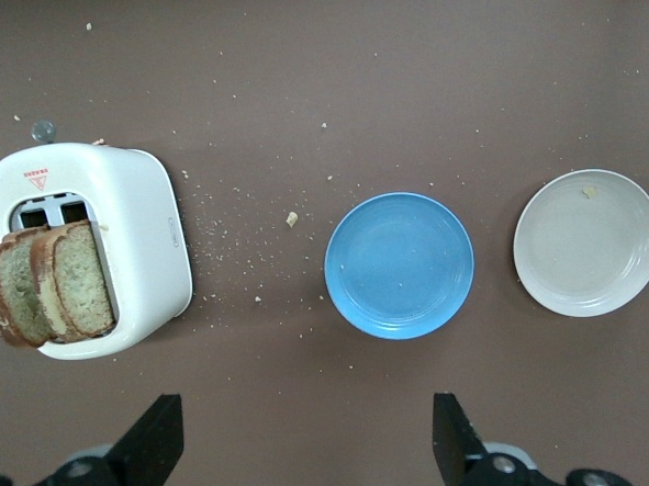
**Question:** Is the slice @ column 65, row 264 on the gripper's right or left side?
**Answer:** The answer is left.

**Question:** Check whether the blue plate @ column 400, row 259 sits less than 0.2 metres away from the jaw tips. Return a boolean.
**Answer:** False

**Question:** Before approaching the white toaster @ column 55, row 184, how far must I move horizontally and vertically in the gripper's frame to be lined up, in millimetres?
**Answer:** In gripper coordinates, pointing the fingers straight at the white toaster @ column 55, row 184 calls for a shift of 266 millimetres left and 96 millimetres up.

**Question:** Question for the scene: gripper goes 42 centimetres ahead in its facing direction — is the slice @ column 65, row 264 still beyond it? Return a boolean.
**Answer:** False

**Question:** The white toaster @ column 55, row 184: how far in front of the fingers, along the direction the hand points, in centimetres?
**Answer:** It's 25.8 centimetres.

